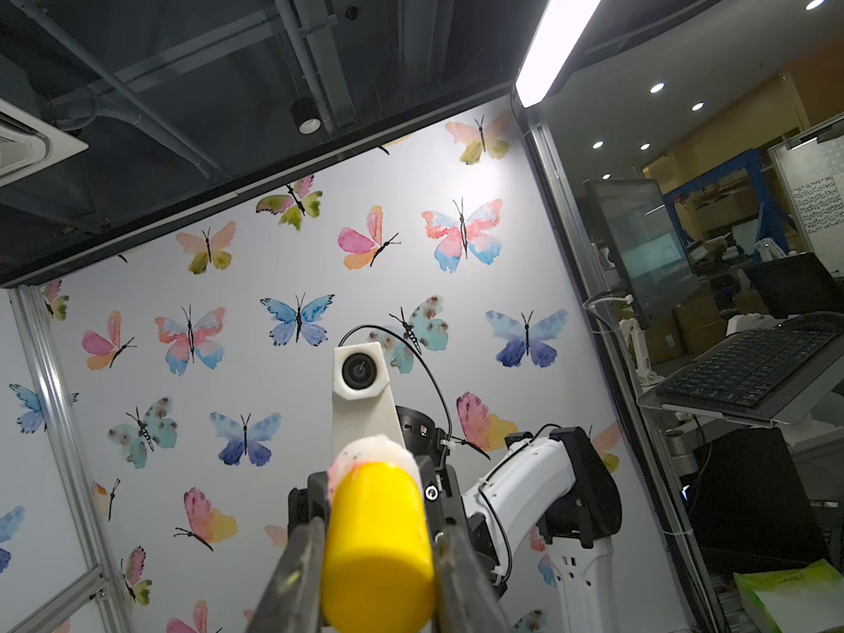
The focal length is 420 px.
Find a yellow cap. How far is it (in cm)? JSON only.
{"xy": [378, 563], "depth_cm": 7.8}
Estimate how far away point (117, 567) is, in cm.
81.8
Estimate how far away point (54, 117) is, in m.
2.19
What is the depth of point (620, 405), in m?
0.73
